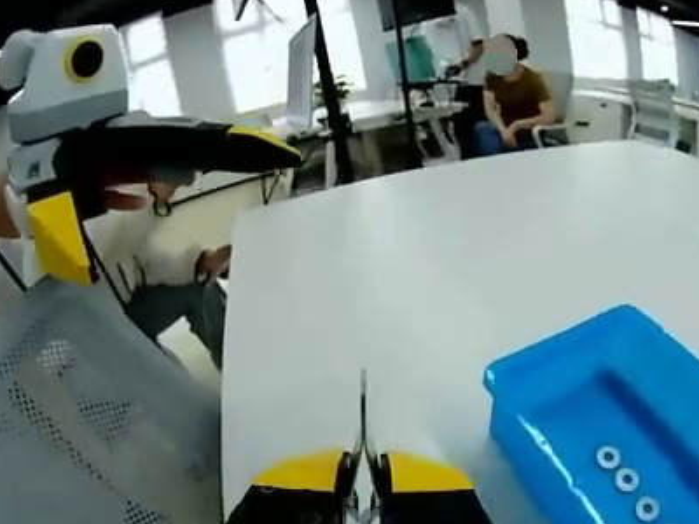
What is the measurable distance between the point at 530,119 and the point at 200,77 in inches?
135.15

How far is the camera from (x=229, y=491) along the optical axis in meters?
0.18

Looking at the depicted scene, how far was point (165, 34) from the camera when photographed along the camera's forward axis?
10.449ft

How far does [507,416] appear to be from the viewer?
0.524 ft

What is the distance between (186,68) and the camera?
3431 mm

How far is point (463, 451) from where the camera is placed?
18.8 centimetres

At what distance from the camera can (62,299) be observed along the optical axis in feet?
0.61

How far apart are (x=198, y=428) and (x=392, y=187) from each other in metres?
0.53

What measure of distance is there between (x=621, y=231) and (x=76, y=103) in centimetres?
54.9

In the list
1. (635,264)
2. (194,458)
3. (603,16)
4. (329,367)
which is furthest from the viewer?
(603,16)

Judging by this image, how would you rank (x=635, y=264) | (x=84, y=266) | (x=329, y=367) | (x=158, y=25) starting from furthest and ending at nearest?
(x=158, y=25)
(x=635, y=264)
(x=329, y=367)
(x=84, y=266)

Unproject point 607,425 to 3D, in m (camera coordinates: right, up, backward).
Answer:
(0.157, -0.099, -0.168)

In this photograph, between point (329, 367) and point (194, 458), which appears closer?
point (194, 458)

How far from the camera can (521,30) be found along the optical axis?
9.600 ft

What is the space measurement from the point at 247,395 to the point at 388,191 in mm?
458

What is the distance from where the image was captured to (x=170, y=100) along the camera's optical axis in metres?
3.53

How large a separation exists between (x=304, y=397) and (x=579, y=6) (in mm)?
5899

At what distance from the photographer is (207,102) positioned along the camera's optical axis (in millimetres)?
3651

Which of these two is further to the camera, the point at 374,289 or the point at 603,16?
the point at 603,16

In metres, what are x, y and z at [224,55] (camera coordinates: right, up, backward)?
(-1.408, 2.317, -3.479)

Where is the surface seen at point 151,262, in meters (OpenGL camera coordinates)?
(-0.537, 0.001, -0.895)

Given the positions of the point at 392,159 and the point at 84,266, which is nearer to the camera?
the point at 84,266

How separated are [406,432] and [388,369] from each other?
0.06m
